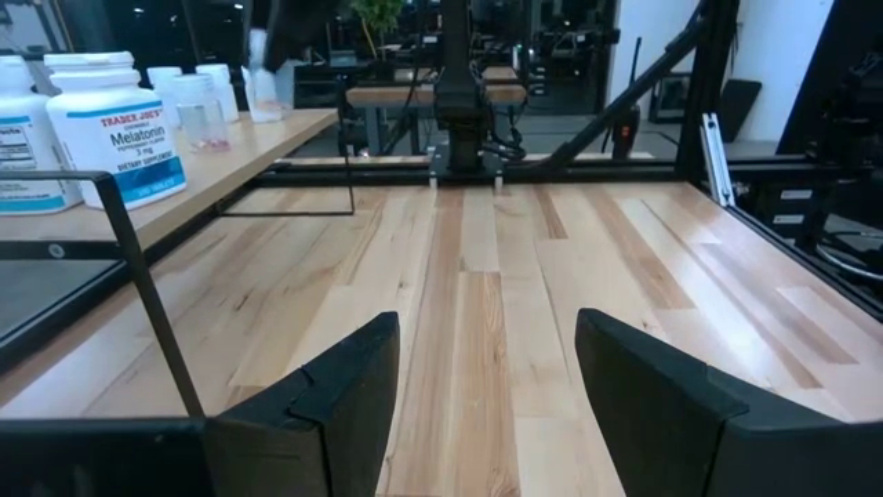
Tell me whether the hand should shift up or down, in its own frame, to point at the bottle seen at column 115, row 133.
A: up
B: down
A: up
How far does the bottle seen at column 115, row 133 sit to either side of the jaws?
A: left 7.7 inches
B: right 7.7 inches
A: left 7.7 inches
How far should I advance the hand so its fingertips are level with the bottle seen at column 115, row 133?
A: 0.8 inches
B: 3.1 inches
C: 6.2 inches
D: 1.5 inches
C: 6.2 inches
